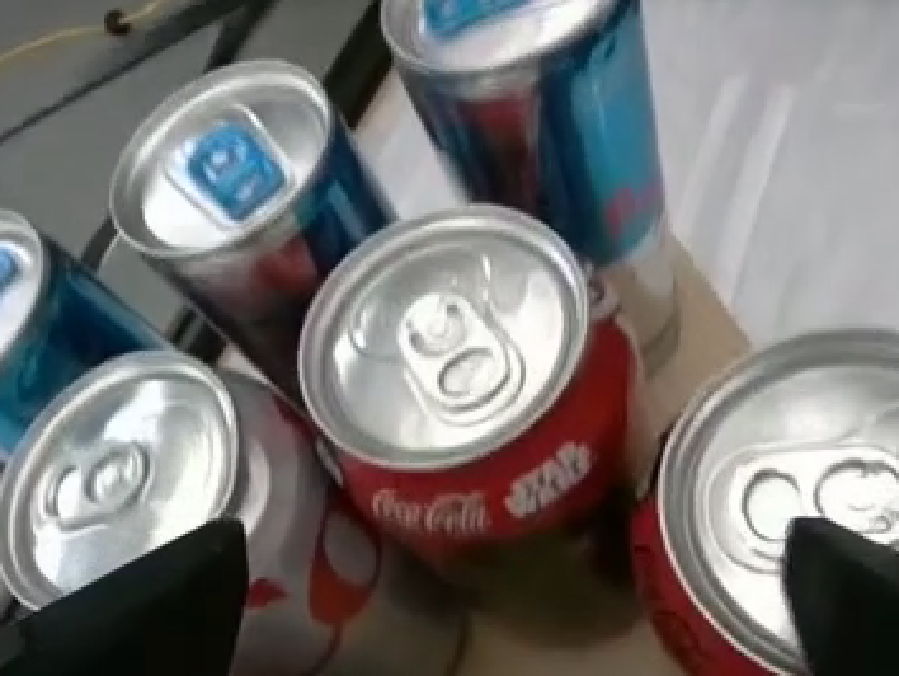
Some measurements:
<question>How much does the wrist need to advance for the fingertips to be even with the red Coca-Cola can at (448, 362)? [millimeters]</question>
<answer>~34 millimeters</answer>
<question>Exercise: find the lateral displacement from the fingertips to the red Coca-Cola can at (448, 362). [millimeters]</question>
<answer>left: 8 millimeters</answer>
